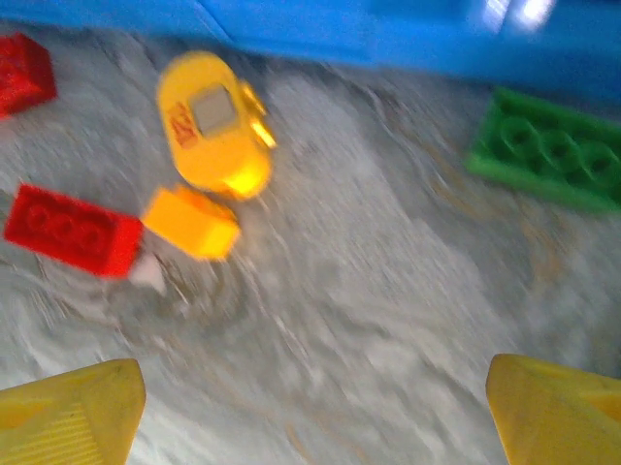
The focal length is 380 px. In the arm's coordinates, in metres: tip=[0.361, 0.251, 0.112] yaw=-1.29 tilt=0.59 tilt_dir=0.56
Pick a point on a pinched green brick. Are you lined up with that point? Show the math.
Pinched green brick: at (555, 152)
Going straight down, the gripper lands at: (349, 328)
Gap right in the picture ≈ 0.090 m
Gap up in the picture ≈ 0.075 m
Picture right, in the arm's axes = (cos(yaw), sin(yaw)) = (cos(-1.29), sin(-1.29)) = (0.277, -0.961)
Picture up, in the arm's axes = (-sin(yaw), cos(yaw)) = (0.961, 0.277)
Move = gap right × picture right + gap up × picture up = 0.090 × (0.277, -0.961) + 0.075 × (0.961, 0.277) = (0.097, -0.066) m
New position = tip + move = (0.361, 0.251) + (0.097, -0.066) = (0.458, 0.185) m
Distance to move = √(0.097² + (-0.066)²) = 0.117 m
Lined up (within 0.02 m)? 0.117 ≥ 0.02, so no
